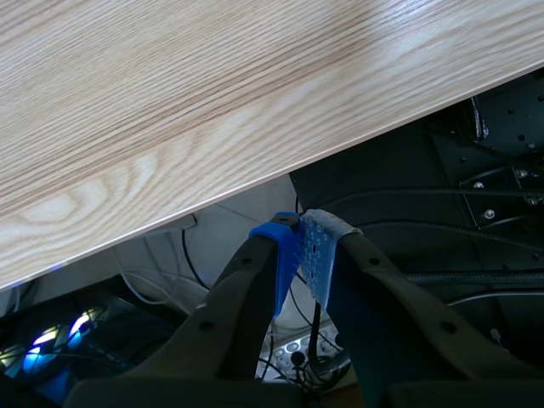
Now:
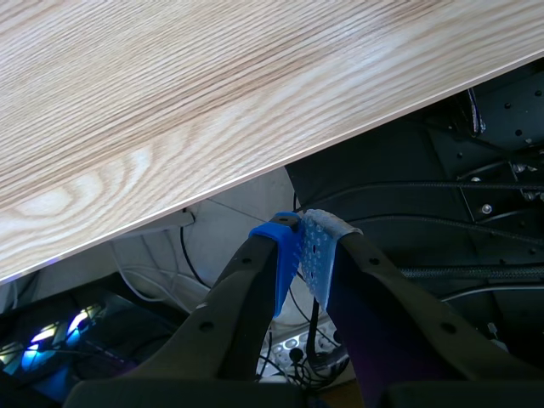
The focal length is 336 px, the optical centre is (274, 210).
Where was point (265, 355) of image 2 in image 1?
[267, 359]
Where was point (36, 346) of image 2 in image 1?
[38, 349]
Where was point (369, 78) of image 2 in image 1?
[373, 86]
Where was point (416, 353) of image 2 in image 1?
on the gripper
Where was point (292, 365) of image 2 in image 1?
[294, 368]
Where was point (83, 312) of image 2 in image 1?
[85, 315]
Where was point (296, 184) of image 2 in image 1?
[298, 188]
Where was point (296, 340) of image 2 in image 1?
[297, 343]
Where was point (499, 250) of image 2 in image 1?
[502, 255]
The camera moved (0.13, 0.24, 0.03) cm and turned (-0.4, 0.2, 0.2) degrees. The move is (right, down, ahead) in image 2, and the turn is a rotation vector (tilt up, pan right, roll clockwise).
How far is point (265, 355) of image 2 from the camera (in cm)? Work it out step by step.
In image 1: (267, 359)
Lens distortion: small
Without the rotation = (267, 359) rotated by (0.4, -0.2, -0.2) degrees = (266, 356)
Parallax in x = 266 - 265 = 1 px, too small to triangulate
Depth ≈ 88.9 cm
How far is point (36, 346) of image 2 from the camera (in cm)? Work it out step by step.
In image 1: (38, 349)
Lens distortion: small
Without the rotation = (38, 349) rotated by (0.4, -0.2, -0.2) degrees = (37, 347)
Parallax in x = 37 - 36 = 1 px, too small to triangulate
Depth ≈ 75.3 cm
